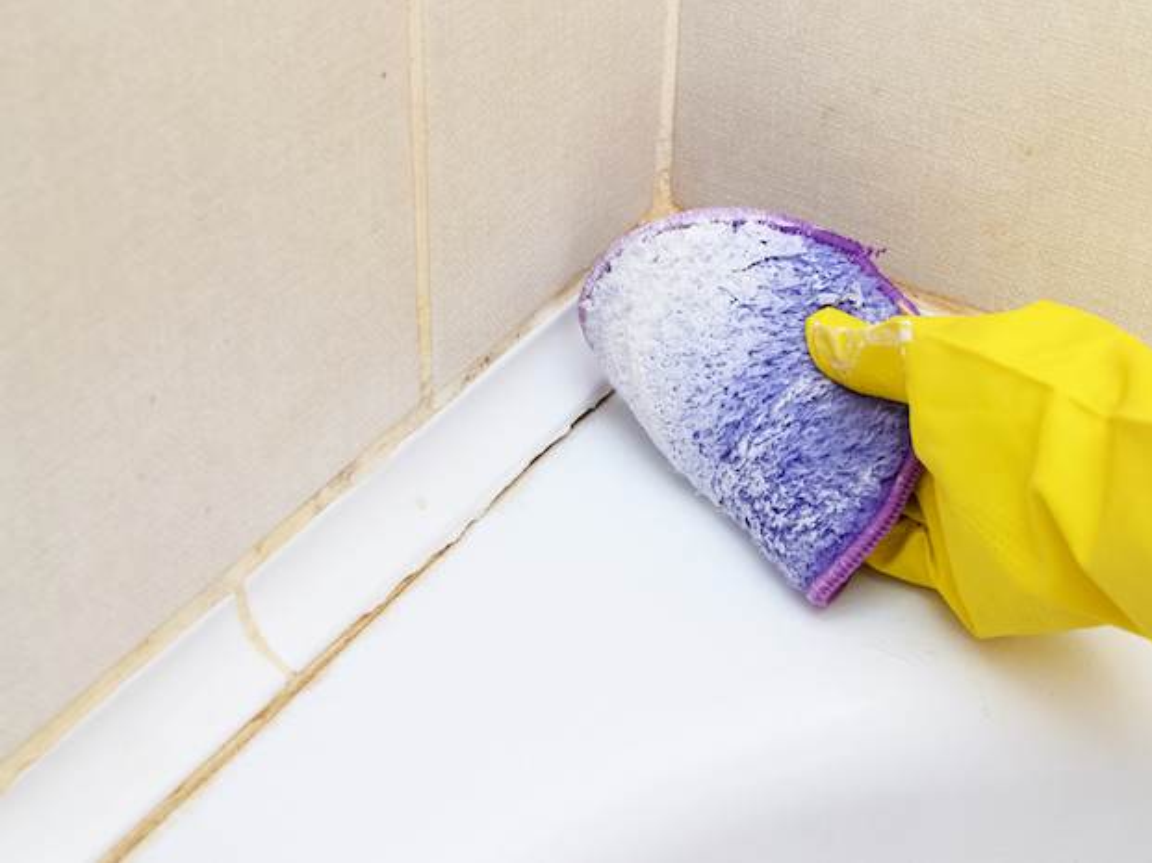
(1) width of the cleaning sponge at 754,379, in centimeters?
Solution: 12 centimeters
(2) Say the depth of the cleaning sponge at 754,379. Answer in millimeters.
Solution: 747 millimeters
